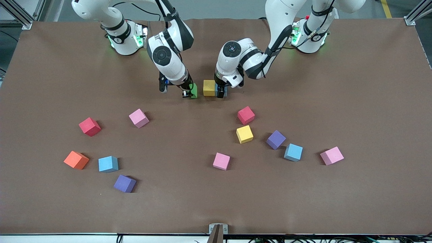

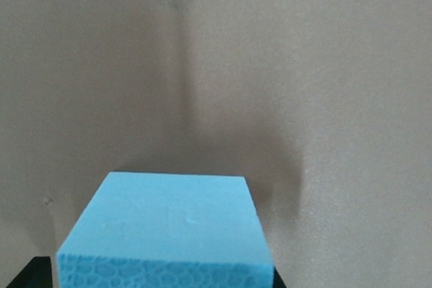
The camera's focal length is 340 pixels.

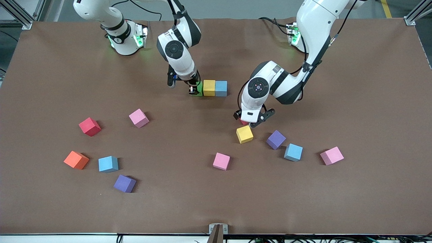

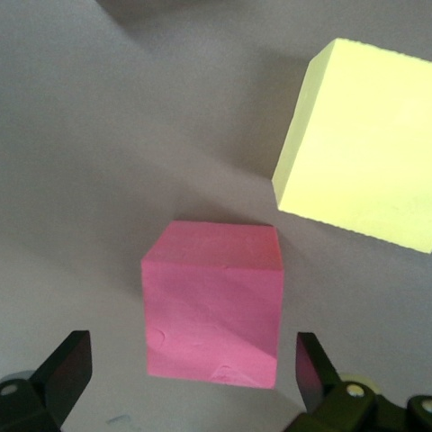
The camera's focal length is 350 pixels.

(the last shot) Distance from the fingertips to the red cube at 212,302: 0.034 meters.
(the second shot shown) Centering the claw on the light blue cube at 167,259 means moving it 0.009 meters right and 0.039 meters up.
